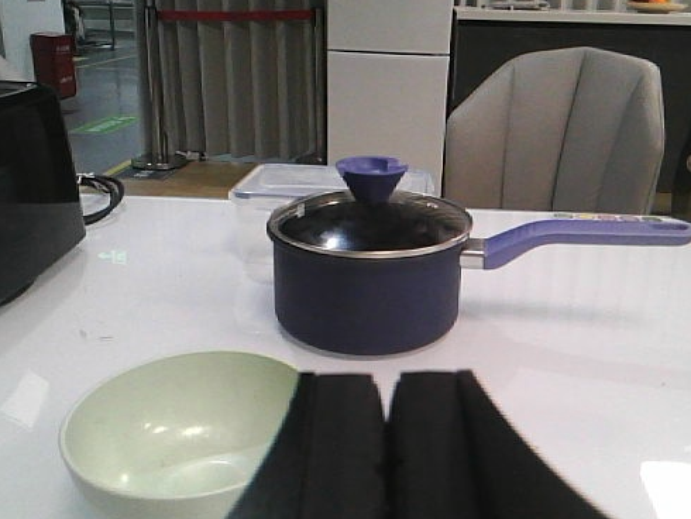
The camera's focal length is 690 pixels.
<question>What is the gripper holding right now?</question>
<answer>Nothing, it looks empty.</answer>
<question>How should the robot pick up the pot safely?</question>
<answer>Grip the long handle firmly and keep it level.</answer>
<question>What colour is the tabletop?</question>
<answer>The tabletop is white.</answer>
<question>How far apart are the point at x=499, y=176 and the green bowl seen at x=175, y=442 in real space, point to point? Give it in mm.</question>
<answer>1313 mm.</answer>
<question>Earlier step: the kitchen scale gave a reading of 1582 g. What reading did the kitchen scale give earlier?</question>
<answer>The kitchen scale read 1582 g.</answer>
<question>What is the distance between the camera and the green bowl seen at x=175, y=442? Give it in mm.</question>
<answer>455 mm.</answer>
